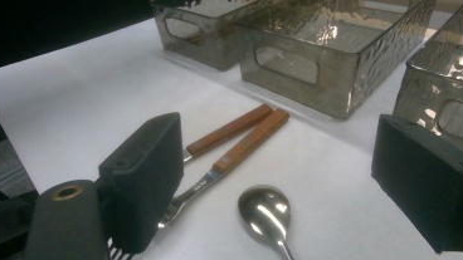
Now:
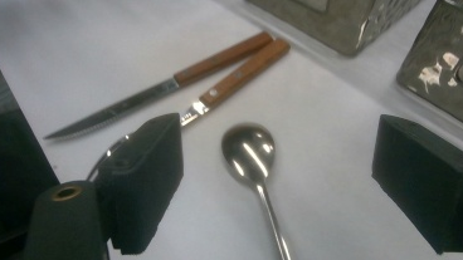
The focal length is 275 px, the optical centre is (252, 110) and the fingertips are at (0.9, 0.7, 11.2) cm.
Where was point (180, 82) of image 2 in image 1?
[193, 153]
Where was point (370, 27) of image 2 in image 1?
[356, 93]
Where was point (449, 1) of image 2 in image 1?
[417, 67]
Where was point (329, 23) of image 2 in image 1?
[320, 93]
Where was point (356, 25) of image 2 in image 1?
[344, 93]
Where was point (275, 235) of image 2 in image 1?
out of view
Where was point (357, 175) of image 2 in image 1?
[371, 225]
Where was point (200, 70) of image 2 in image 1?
[211, 141]
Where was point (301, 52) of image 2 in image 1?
[299, 119]
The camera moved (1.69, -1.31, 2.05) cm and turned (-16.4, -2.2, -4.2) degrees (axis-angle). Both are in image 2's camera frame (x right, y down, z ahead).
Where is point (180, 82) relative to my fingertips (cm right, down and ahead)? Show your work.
In image 1: (193, 153)
Lens distortion: small
Corrected for the turn = (193, 153) rotated by (16.4, 2.2, 4.2) degrees = (204, 70)
Disparity in x = 204 - 180 = 24 px
Pixels from centre = 204 - 252 = -48 px
Depth = (focal length * move right - pixels from centre * move ahead) / disparity = (275 * 1.69 - (-48) * 2.05) / 24 = (464.75 - (-98.4)) / 24 = 563.15 / 24 = 23.5 cm
Right of the camera = (x - centre x) * depth / focal length = (180 - 252) * 23.5 / 275 = -6.2 cm
Down from the camera = (y - centre y) * depth / focal length = (82 - 110) * 23.5 / 275 = -2.4 cm
From the fingertips = (right, down, depth) - fingertips = (-6.2, -2.4, 23.5) - (0.9, 0.7, 11.2) = (-7.1, -3.1, 12.3) cm
Between the fingers? no
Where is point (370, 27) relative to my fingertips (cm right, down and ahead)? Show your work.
In image 1: (356, 93)
Lens distortion: small
Corrected for the turn = (356, 93) rotated by (16.4, 2.2, 4.2) degrees = (379, 18)
Disparity in x = 379 - 370 = 9 px, too small to triangulate
Estimated depth ~ 23.0 cm
Right of the camera ~ 10.0 cm
Down from the camera ~ -7.1 cm
From the fingertips = (right, down, depth) - fingertips = (10.0, -7.1, 23.0) - (0.9, 0.7, 11.2) = (9.1, -7.8, 11.8) cm
Between the fingers? no
